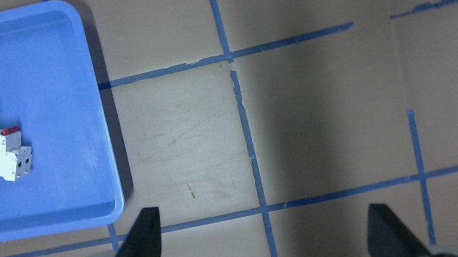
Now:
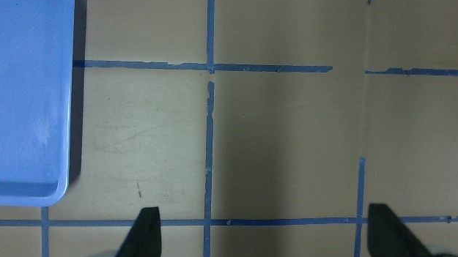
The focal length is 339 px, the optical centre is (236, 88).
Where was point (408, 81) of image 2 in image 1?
[442, 16]
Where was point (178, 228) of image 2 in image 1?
[237, 221]
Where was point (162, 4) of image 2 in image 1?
[165, 8]
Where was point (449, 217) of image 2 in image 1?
out of view
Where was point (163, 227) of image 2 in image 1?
[222, 222]
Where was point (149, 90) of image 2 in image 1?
[176, 94]
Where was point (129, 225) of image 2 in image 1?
[190, 227]
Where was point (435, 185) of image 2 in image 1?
out of view
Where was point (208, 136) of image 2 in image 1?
[243, 125]
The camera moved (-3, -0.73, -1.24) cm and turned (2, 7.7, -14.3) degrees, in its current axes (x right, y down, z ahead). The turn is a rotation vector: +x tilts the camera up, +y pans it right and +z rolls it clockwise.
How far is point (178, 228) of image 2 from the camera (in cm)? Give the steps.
In image 1: (237, 221)
Lens distortion: small
With the camera's turn undone = (237, 221) rotated by (-2, -7.7, 14.3) degrees = (156, 227)
Shift in x = 156 - 178 = -22 px
Pixels from centre = 156 - 236 = -80 px
Depth = (focal length * move right - pixels from centre * move ahead) / shift = (339 * (-3) - (-80) * (-1.24)) / (-22) = (-1017 - 99.2) / (-22) = -1116.2 / (-22) = 50.7 cm
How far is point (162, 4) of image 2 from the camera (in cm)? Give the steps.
In image 1: (165, 8)
Lens distortion: small
With the camera's turn undone = (165, 8) rotated by (-2, -7.7, 14.3) degrees = (139, -3)
Shift in x = 139 - 162 = -23 px
Pixels from centre = 139 - 236 = -97 px
Depth = (focal length * move right - pixels from centre * move ahead) / shift = (339 * (-3) - (-97) * (-1.24)) / (-23) = (-1017 - 120.28) / (-23) = -1137.28 / (-23) = 49.4 cm
